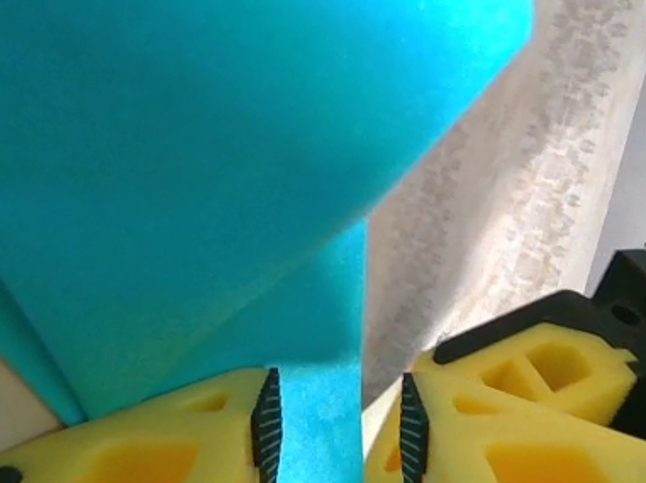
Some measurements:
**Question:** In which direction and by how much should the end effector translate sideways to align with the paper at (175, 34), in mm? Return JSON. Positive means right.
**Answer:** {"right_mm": -16}

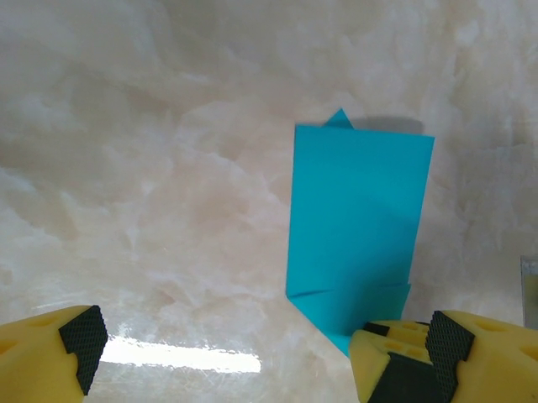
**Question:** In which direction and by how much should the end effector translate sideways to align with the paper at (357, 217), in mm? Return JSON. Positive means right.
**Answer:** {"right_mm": 58}

